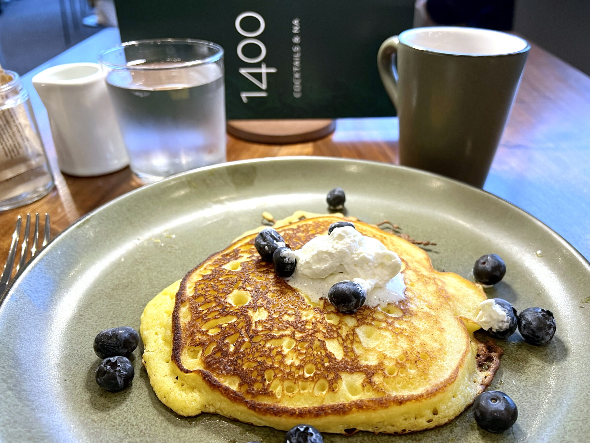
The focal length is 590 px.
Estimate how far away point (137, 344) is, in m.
0.27
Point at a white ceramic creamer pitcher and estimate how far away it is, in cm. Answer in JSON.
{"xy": [81, 120], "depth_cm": 37.3}
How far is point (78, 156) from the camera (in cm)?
38.7
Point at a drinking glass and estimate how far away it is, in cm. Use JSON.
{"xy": [168, 103], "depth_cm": 36.4}
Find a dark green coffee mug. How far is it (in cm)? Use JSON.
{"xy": [451, 96], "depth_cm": 34.4}
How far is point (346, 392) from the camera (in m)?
0.25
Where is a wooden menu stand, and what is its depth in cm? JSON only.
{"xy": [280, 130], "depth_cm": 44.8}
